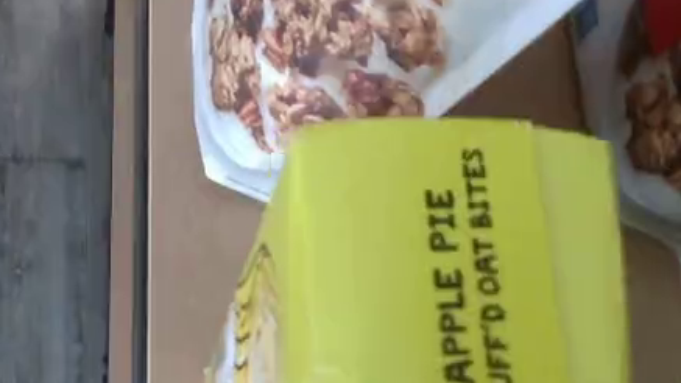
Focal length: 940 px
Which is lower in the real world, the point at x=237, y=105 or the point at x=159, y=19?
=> point at x=159, y=19
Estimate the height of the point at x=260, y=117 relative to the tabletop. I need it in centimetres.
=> 4.5
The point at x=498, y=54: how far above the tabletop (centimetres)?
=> 11.8
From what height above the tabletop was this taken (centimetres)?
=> 27.0
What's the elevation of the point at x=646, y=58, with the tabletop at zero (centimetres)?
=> 4.2
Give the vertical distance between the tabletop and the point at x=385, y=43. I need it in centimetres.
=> 9.8
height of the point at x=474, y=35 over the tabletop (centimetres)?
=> 11.7
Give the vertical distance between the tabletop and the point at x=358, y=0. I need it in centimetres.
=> 10.0
